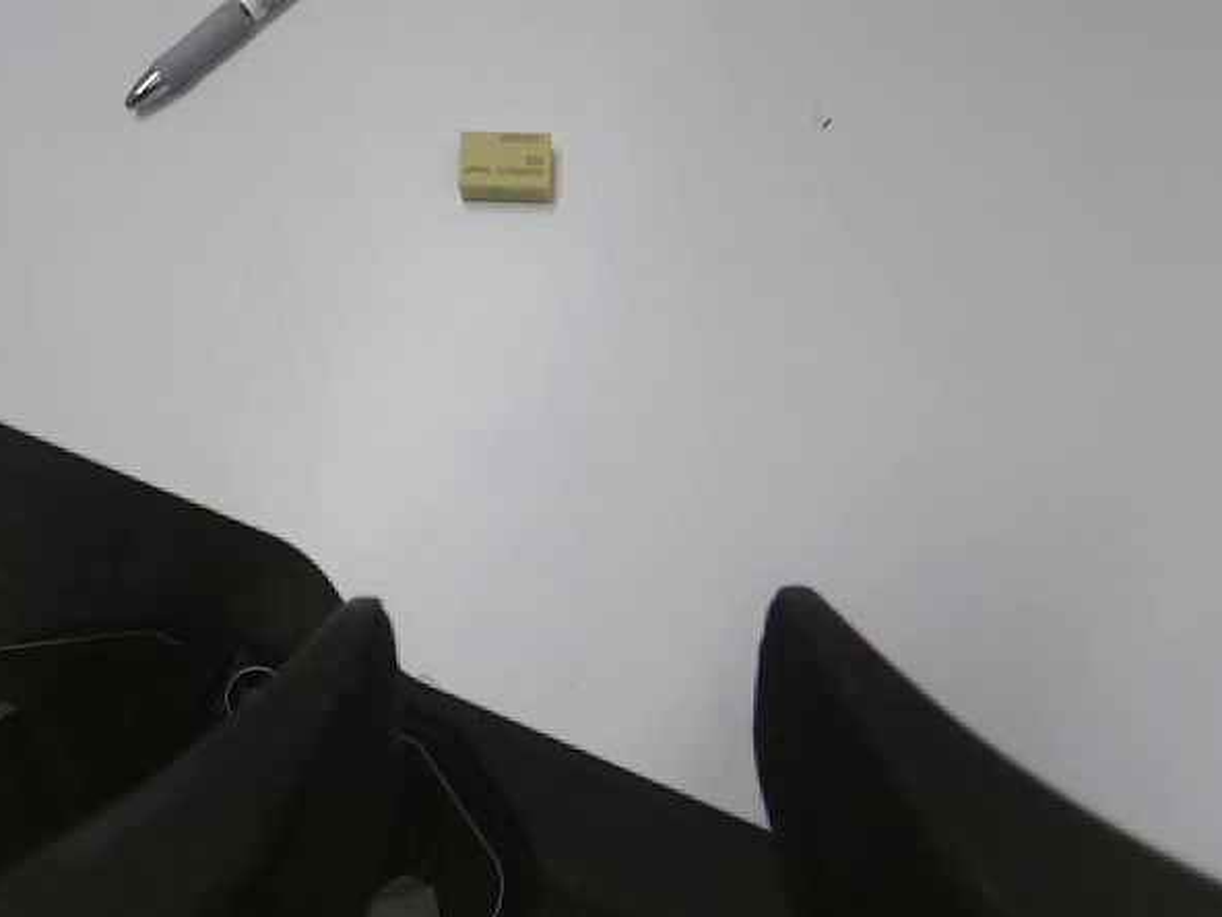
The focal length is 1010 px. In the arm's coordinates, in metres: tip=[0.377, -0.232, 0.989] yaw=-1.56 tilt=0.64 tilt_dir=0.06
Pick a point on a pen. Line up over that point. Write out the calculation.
Pen: pixel (205, 50)
Where the gripper would land: (592, 674)
Gap right in the image ≈ -0.135 m
Gap up in the image ≈ 0.219 m
Image right, in the arm's axes = (cos(yaw), sin(yaw)) = (cos(-1.56), sin(-1.56)) = (0.011, -1.000)
Image up, in the arm's axes = (-sin(yaw), cos(yaw)) = (1.000, 0.011)
Move = gap right × image right + gap up × image up = -0.135 × (0.011, -1.000) + 0.219 × (1.000, 0.011) = (0.218, 0.137) m
Target = tip + move = (0.377, -0.232) + (0.218, 0.137) = (0.595, -0.095) m
Distance to move = √(0.218² + 0.137²) = 0.257 m
Lined up before the move (within 0.02 m)? 0.257 ≥ 0.02, so no
